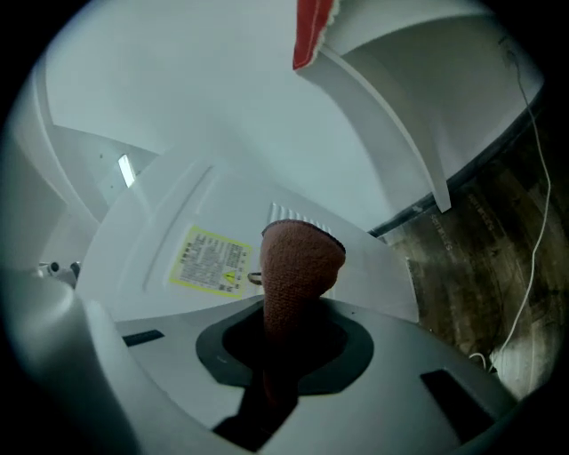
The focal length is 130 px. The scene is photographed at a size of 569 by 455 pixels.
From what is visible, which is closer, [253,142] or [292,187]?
[253,142]

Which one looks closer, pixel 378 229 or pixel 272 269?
pixel 272 269

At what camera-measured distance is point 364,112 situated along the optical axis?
8.87 inches

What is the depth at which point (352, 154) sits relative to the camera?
0.317m

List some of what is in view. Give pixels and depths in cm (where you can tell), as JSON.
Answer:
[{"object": "white cable", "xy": [543, 221]}, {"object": "brown cloth", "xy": [299, 262], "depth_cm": 7.6}, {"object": "yellow label", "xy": [209, 257]}, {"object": "white side panel", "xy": [178, 204]}]

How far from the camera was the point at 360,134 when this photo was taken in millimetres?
270

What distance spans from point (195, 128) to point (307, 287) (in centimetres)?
44.9

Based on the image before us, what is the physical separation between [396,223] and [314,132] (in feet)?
1.823

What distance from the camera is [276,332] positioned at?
0.246 ft

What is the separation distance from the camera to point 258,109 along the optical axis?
24.7cm

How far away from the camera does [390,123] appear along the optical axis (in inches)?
9.02

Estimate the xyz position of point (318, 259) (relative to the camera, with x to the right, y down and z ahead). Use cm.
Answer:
(1.9, 1.8, 7.8)

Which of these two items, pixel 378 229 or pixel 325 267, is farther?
pixel 378 229

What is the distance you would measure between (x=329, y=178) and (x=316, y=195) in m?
0.082

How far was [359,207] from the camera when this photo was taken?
478 mm

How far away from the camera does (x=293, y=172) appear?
1.263 feet

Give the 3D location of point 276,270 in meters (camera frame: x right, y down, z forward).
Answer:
(-0.006, 0.025, 0.077)

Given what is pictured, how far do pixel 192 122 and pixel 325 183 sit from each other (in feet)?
1.404
